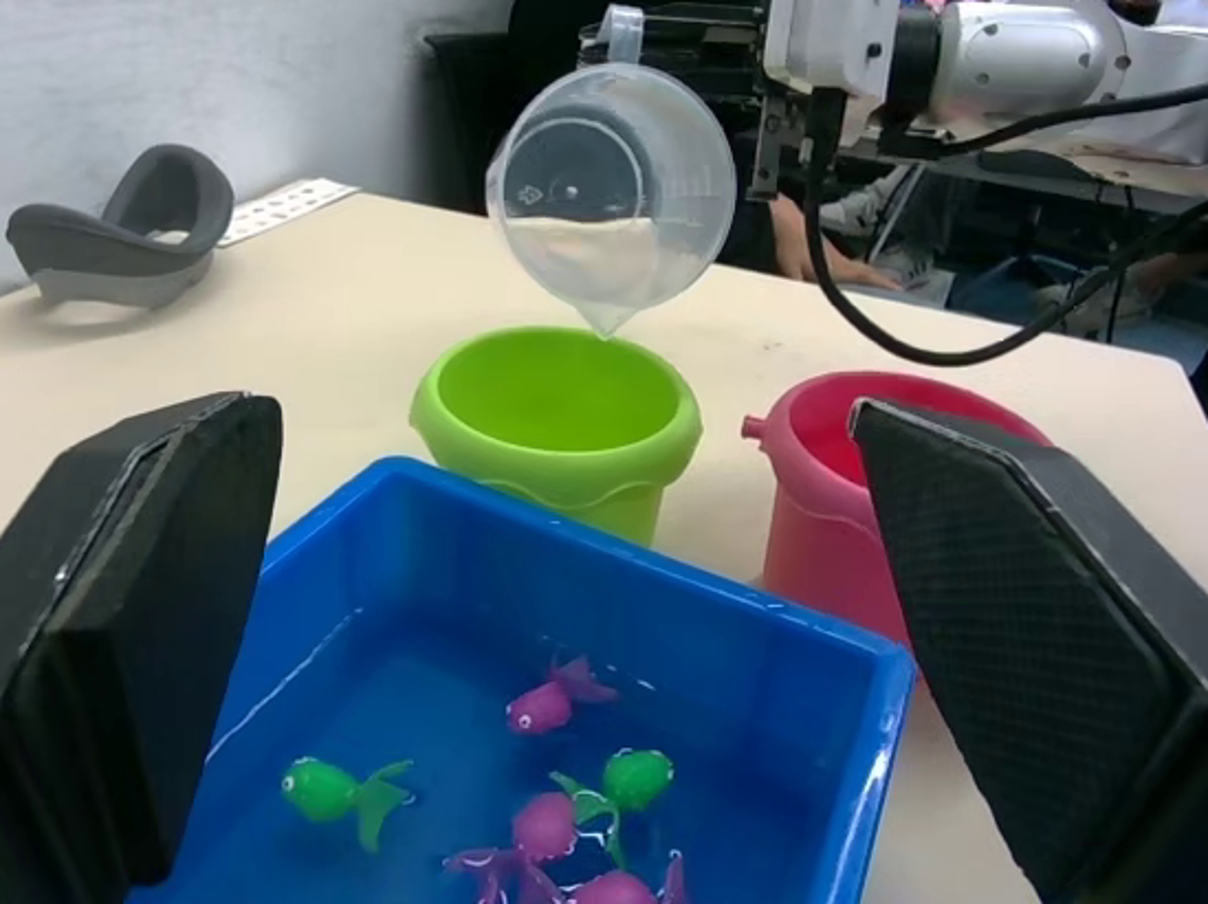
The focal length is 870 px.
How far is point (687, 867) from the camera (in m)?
0.260
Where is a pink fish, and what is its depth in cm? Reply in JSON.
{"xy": [542, 711], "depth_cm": 30.1}
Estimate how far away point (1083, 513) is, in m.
0.067
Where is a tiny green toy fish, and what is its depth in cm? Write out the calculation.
Pixel: (637, 773)
Edge pixels: (582, 825), (659, 753)
Size in pixels = sqrt((659 - 582)^2 + (825 - 753)^2) = 105 px
Actual size ≈ 3.3 cm
Depth = focal length * actual size / size in pixels = 870 * 3.3 / 105 = 27.3 cm
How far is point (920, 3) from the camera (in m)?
0.346
